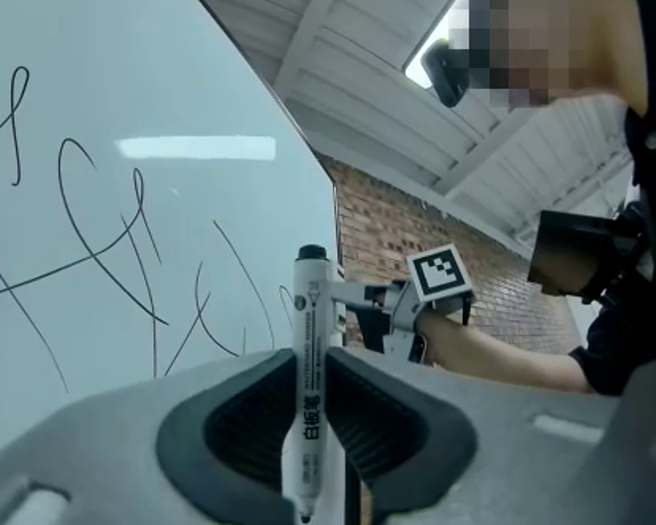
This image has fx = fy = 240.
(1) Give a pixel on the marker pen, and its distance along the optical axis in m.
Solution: <306, 375>, 0.1 metres
